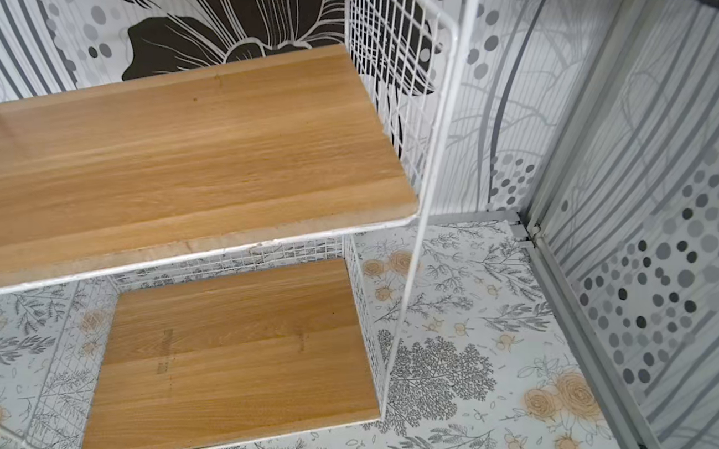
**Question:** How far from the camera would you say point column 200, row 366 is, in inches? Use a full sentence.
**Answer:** In this image, the depth of point column 200, row 366 is roughly 14.4 in.

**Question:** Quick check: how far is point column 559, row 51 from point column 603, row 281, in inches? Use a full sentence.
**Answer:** Taking depth into account, point column 559, row 51 and point column 603, row 281 are 9.7 in apart.

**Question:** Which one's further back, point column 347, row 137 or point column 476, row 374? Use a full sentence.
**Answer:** Of the two, point column 347, row 137 and point column 476, row 374, the farther is point column 476, row 374.

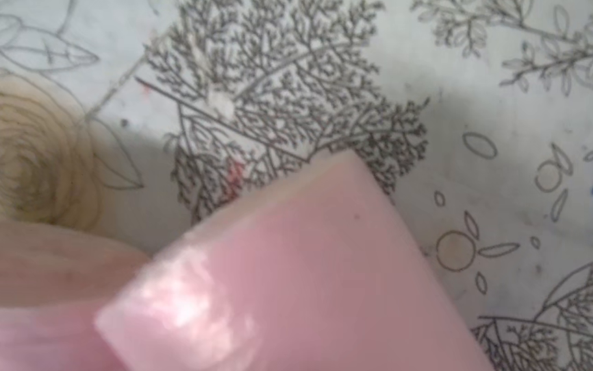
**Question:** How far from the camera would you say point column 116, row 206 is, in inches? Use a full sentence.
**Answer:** In this image, the depth of point column 116, row 206 is roughly 4.7 in.

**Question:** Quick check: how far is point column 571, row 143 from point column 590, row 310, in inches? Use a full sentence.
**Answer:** Taking depth into account, point column 571, row 143 and point column 590, row 310 are 1.4 in apart.

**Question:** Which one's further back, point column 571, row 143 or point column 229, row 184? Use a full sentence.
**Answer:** Of the two, point column 571, row 143 and point column 229, row 184, the farther is point column 229, row 184.

